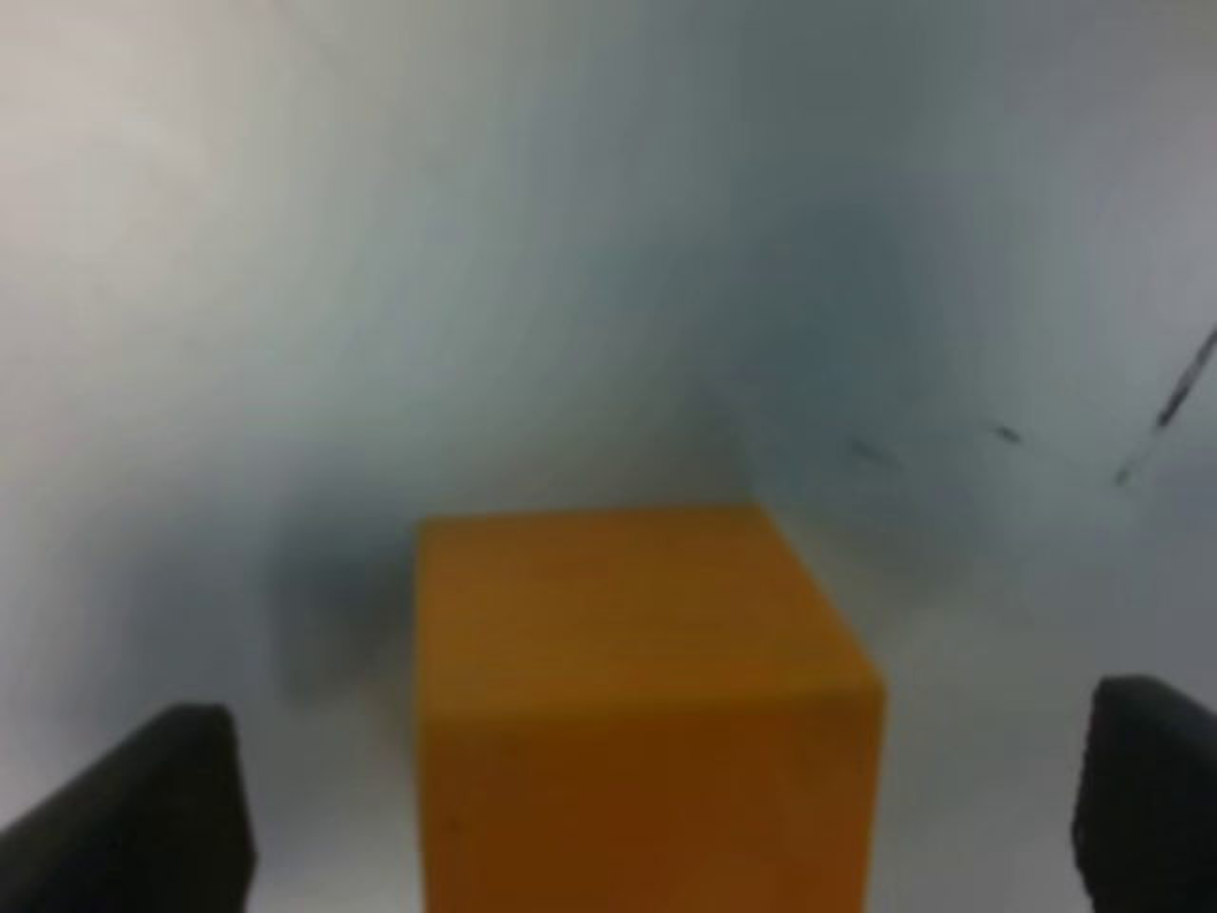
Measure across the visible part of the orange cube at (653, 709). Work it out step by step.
Physical size ≈ 3.8 cm
Edges: (417, 709), (883, 709)
Size in the image = 883 - 417 = 466 px
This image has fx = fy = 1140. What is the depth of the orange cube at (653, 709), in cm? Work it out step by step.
Depth = focal length · physical size / size in the image = 1140 · 3.8 / 466 = 9.3 cm
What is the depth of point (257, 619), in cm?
12.5
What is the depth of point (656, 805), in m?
0.095
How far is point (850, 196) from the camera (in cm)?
12.3
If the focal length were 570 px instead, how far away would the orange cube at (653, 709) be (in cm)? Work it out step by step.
Depth = focal length · physical size / size in the image = 570 · 3.8 / 466 = 4.6 cm
